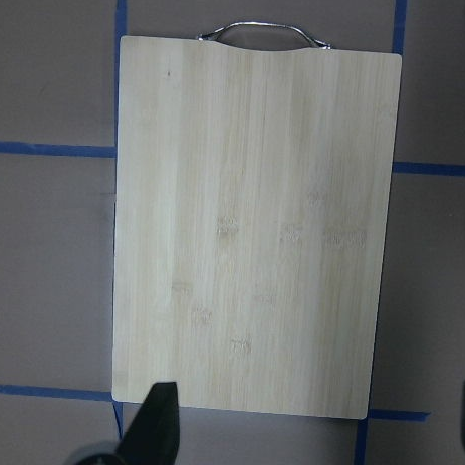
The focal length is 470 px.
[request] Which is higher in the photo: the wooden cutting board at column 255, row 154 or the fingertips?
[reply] the wooden cutting board at column 255, row 154
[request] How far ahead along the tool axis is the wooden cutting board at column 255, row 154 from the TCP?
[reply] about 262 millimetres
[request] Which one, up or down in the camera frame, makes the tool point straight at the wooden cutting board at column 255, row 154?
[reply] up
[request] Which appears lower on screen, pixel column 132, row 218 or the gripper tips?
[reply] the gripper tips
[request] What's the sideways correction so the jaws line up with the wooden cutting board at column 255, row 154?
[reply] left 36 millimetres
